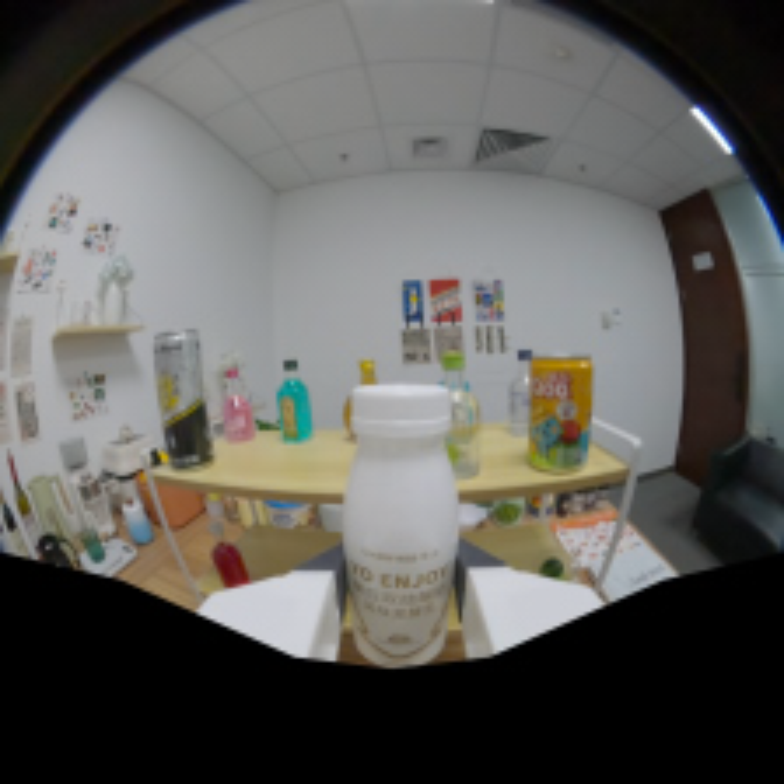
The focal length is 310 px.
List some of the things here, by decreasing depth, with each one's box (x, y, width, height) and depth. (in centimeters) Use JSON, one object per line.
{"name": "clear plastic bottle", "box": [224, 368, 32, 76], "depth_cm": 36.3}
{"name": "teal liquid bottle", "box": [276, 360, 36, 84], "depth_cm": 34.8}
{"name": "yellow bottle", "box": [343, 360, 35, 81], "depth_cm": 34.3}
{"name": "clear plastic bottle", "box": [508, 350, 24, 88], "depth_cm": 31.6}
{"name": "red bottle", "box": [210, 522, 38, 66], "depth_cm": 27.4}
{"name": "black beverage can", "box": [154, 329, 60, 140], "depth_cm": 23.8}
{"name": "clear bottle green cap", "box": [441, 350, 25, 21], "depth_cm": 22.7}
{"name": "clear plastic bottle", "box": [441, 350, 39, 130], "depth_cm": 22.2}
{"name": "orange beverage can", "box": [528, 354, 64, 118], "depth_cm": 20.1}

